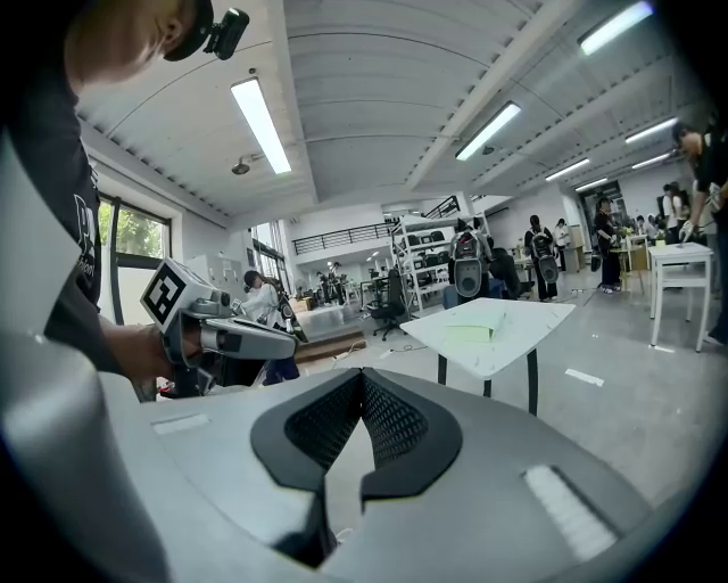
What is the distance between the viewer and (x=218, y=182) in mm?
1795

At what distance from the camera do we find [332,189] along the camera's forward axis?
3020mm

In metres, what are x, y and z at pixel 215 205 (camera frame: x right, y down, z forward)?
(-2.549, -1.359, 2.253)

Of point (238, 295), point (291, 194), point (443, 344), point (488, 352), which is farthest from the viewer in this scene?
point (291, 194)

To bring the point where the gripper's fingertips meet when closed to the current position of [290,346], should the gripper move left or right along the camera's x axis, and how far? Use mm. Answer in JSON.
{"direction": "left", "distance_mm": 76}

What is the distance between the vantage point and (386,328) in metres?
3.094

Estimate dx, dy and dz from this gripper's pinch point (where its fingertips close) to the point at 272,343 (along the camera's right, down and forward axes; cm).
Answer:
(-9.2, 1.0, 6.2)

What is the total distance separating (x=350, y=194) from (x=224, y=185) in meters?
2.207

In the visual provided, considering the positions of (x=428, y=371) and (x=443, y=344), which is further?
(x=428, y=371)

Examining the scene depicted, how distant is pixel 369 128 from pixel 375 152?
516mm

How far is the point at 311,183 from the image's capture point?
2395mm

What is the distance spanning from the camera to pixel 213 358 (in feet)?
0.530

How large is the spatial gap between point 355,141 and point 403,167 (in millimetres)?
1184

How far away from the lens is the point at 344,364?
7.191ft

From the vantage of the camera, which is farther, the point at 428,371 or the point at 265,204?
the point at 265,204

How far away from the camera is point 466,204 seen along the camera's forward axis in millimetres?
3510

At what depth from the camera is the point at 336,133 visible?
1.656m

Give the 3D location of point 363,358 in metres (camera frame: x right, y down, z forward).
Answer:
(-0.011, 1.029, 2.303)

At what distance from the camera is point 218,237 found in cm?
261.1

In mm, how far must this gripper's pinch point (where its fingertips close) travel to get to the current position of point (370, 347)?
2654

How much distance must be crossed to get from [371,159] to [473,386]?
10.330 ft

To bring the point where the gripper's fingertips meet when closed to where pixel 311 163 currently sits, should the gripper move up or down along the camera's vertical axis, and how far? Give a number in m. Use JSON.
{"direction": "up", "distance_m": 1.804}

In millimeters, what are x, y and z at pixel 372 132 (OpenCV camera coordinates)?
(105, -1903, 1741)

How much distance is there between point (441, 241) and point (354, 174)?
6.505 feet

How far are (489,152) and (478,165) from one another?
1.251m

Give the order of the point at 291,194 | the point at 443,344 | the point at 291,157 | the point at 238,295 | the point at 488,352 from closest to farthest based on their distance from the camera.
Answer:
the point at 488,352 → the point at 443,344 → the point at 291,157 → the point at 238,295 → the point at 291,194

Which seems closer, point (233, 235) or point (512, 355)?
point (512, 355)
